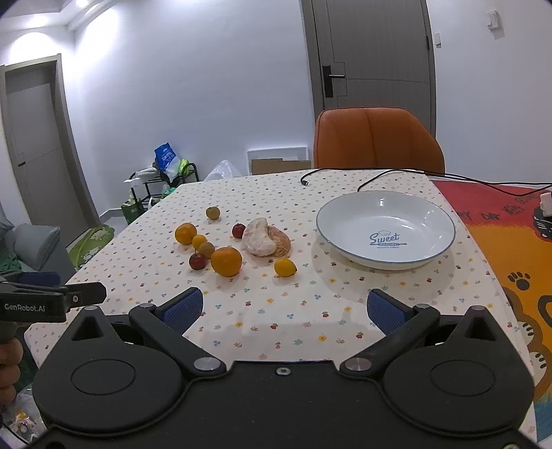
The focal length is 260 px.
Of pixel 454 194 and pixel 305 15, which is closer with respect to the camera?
pixel 454 194

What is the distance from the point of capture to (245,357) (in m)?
0.229

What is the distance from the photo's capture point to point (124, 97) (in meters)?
1.811

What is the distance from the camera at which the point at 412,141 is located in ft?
2.506

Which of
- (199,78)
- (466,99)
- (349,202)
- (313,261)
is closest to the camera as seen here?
(313,261)

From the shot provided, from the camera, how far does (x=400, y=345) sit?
2.50 inches

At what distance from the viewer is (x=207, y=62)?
159.7cm

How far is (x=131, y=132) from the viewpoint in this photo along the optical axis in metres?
1.980

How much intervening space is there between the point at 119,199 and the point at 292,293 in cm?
278.3

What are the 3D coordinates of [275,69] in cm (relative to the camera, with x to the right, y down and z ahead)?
(-5.4, -111.6, 156.9)

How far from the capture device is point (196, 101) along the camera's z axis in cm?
176.6

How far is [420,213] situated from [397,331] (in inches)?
14.70

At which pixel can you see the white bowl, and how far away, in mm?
(385,232), 382 mm

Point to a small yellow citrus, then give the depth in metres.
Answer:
(285, 267), 0.322 metres

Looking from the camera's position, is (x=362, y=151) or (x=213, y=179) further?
(x=213, y=179)

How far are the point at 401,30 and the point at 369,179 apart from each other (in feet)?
5.004

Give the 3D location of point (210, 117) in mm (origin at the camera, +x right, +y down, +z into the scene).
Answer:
(-564, -855, 1821)

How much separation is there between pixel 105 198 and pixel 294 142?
222.2 centimetres

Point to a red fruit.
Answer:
[197,261]

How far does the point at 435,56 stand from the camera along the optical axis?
1.250m

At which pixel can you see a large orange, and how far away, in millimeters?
(226,261), 331 millimeters
